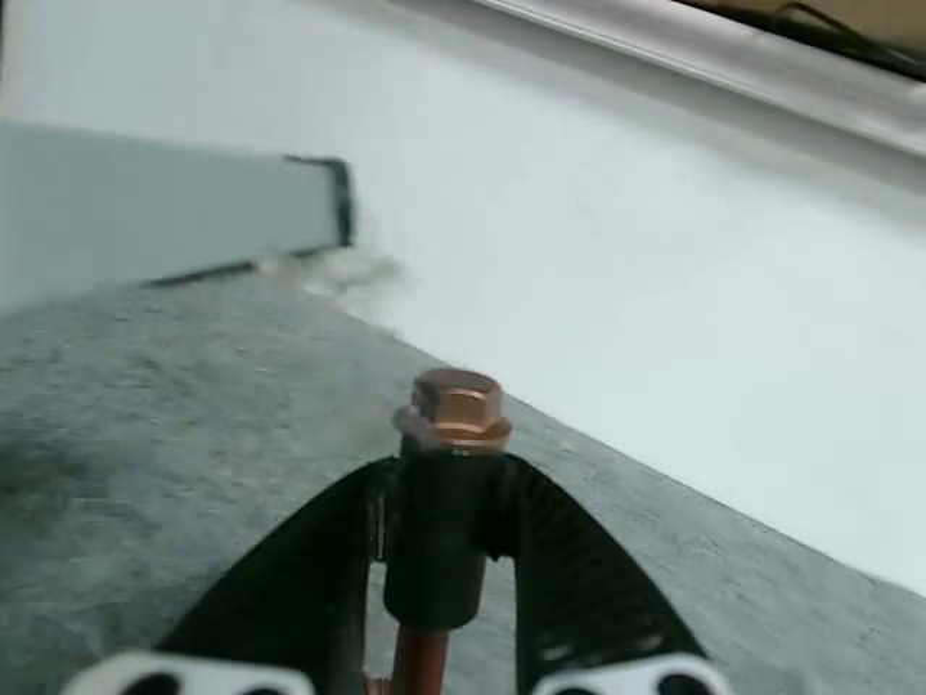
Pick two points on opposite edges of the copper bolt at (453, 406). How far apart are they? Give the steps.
Real span ≈ 1.4 cm
Endpoints: (450, 446), (457, 369)
Span in the image = sqrt((457 - 450)^2 + (446 - 369)^2) = 77 px
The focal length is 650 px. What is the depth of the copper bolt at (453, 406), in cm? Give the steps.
Depth = focal length * real span / span in the image = 650 * 1.4 / 77 = 11.8 cm
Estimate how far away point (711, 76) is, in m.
0.354
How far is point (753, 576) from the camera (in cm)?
36.6
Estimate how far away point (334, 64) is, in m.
0.462
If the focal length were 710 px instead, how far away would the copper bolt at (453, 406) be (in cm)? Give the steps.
Depth = focal length * real span / span in the image = 710 * 1.4 / 77 = 12.9 cm
